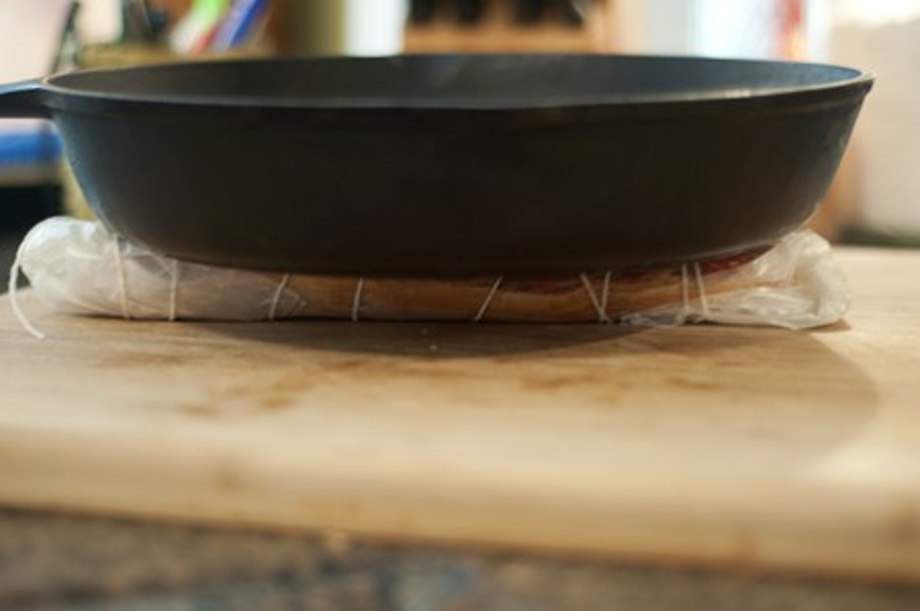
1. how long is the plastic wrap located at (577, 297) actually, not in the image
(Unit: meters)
0.305 m end to end.
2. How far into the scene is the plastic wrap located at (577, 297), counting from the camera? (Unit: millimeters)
The camera is 719 mm from the plastic wrap located at (577, 297).
